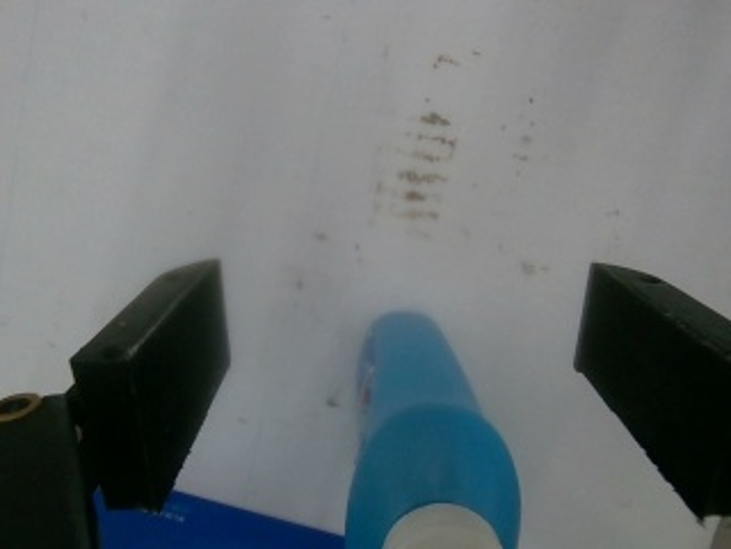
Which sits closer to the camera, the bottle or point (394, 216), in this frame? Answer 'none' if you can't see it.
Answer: the bottle
